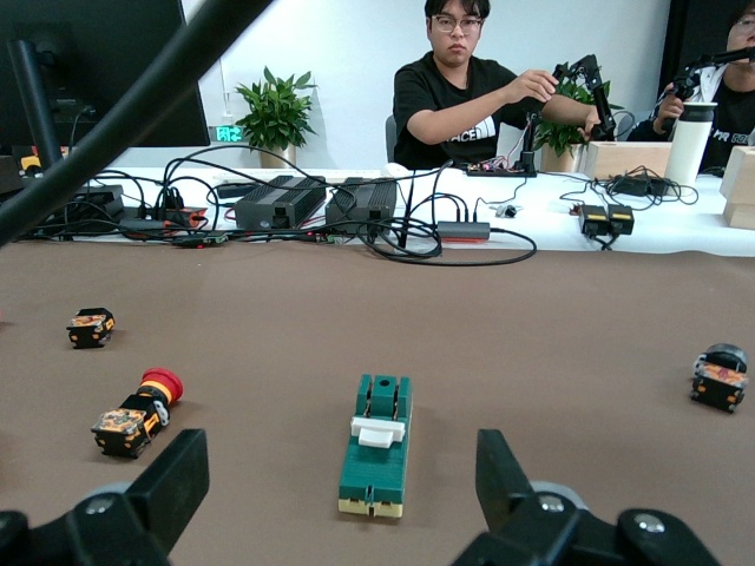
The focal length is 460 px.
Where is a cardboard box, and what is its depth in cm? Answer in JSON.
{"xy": [737, 185], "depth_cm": 87.3}
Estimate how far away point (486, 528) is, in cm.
30.6
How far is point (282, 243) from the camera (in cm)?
81.0
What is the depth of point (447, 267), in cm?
71.3
